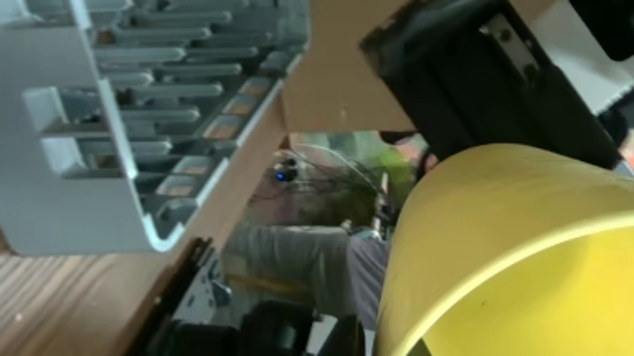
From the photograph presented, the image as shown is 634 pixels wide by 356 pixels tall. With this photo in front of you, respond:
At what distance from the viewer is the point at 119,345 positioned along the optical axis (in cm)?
51.3

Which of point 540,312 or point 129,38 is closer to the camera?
point 540,312

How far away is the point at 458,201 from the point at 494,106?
0.126m

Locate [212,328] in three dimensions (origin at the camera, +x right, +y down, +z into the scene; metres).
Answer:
(-0.099, 0.145, 0.541)

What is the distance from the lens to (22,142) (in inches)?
13.21

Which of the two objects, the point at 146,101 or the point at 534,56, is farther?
the point at 146,101

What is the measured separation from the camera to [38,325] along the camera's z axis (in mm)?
415

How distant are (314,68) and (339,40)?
0.222 feet

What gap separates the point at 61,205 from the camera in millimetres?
358

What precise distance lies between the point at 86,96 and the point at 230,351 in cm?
29.0

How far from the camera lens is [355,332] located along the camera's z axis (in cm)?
8.4

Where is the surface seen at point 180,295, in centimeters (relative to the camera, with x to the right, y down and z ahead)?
(-14.7, 12.9, 61.8)

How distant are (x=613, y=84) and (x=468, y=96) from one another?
0.203ft

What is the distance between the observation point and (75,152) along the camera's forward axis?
0.346m

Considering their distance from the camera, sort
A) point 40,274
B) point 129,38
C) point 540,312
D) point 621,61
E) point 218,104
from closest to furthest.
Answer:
point 540,312 < point 621,61 < point 40,274 < point 129,38 < point 218,104

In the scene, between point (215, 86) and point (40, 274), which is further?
point (215, 86)

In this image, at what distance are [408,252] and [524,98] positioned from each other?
0.143 m

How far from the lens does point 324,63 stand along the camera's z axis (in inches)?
36.14

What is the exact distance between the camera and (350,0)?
0.855 m

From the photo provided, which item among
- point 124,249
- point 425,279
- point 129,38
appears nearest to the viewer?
point 425,279

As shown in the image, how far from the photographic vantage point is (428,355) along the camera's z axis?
75mm

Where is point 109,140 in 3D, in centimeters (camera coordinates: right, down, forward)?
(-12.3, -2.3, 33.8)

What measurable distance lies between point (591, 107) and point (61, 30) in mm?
266
